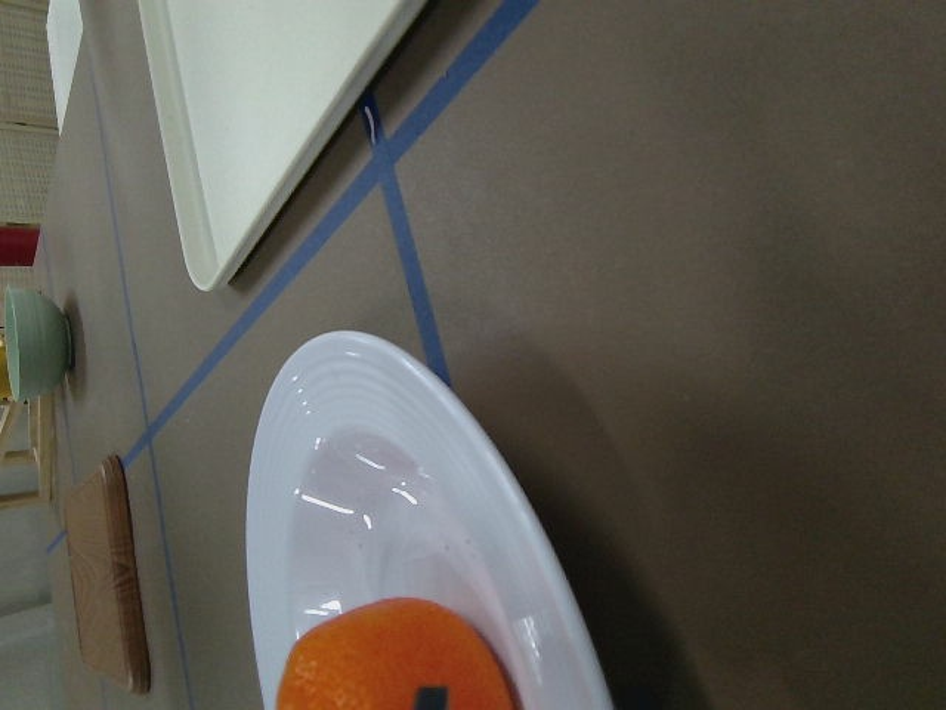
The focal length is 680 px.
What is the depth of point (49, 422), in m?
0.974
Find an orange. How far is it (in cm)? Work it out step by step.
Pixel: (370, 658)
Opposite edges: (290, 653), (492, 653)
Span in the image = 492 - 290 = 202 px
Physical span ≈ 5.5 cm
Distance = focal length × physical span / span in the image = 680 × 5.5 / 202 = 18.5 cm
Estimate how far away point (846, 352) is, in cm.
12.8
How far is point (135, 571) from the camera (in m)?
0.612
